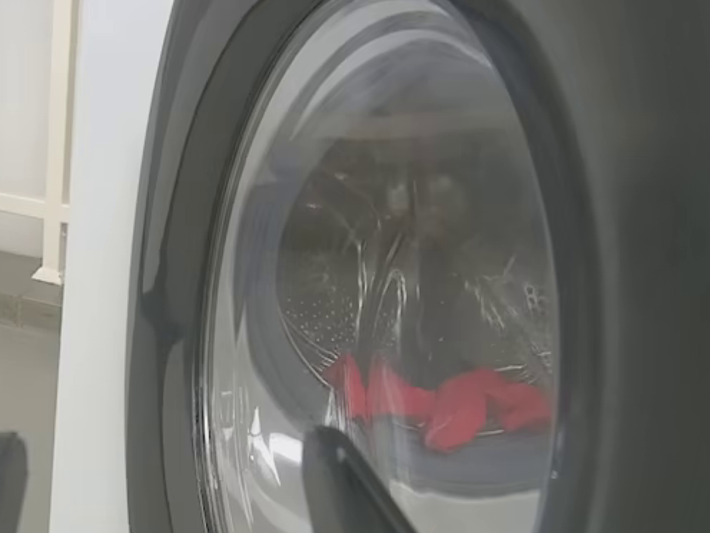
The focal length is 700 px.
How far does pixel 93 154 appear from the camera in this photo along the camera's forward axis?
47.1 cm

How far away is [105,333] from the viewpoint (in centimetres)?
49.9

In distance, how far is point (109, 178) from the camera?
46.7 centimetres

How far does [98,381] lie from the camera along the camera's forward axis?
1.675ft
